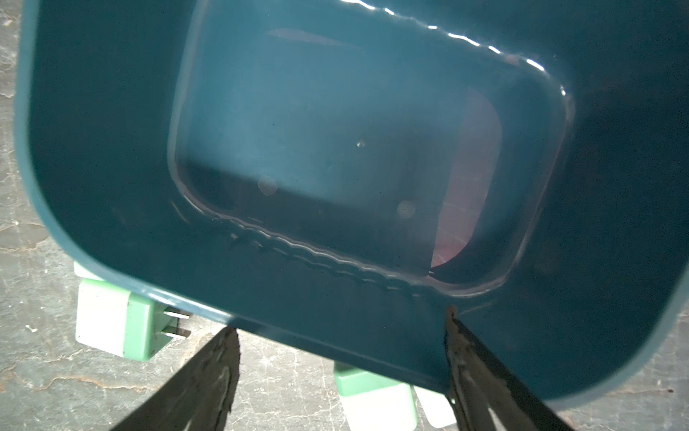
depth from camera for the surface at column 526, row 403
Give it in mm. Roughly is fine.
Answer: 64 millimetres
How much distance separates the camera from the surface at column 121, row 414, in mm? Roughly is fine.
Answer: 178 millimetres
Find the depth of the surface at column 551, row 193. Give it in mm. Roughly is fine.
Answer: 142 millimetres
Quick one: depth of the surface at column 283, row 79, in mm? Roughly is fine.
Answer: 143 millimetres
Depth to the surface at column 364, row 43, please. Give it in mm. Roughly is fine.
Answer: 139 millimetres
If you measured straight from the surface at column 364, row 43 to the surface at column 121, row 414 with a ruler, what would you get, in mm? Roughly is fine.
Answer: 292 millimetres
